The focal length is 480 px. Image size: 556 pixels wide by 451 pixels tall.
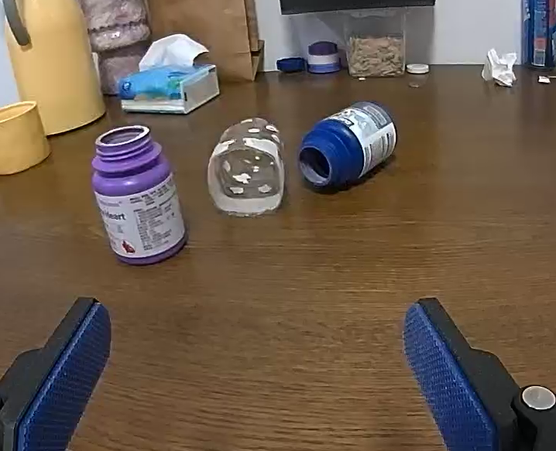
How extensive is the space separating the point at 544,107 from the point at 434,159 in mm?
248

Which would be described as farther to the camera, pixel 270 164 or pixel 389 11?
pixel 389 11

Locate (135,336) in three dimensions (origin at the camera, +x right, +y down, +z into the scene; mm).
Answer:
(-92, 74, 298)

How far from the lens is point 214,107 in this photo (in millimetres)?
707

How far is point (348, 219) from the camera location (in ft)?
1.301

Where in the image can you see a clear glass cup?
(248, 169)

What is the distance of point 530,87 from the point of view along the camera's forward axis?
0.651 metres

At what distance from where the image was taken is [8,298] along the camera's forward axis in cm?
34.0

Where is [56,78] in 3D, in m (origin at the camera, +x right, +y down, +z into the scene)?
(-0.340, -0.220, 0.648)

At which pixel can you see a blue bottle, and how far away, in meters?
(348, 145), 0.408 meters

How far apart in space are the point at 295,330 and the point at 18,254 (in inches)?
10.73

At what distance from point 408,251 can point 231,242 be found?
0.462 ft

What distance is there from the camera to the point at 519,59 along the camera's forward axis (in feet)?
2.562

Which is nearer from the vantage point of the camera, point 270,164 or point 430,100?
point 270,164

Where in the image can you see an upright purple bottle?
[139, 196]

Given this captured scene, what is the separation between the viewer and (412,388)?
24.0 centimetres

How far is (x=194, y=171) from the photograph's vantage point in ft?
1.687

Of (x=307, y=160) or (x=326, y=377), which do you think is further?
(x=307, y=160)

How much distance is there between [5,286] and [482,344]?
0.361m

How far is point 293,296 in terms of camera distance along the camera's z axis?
32.1cm
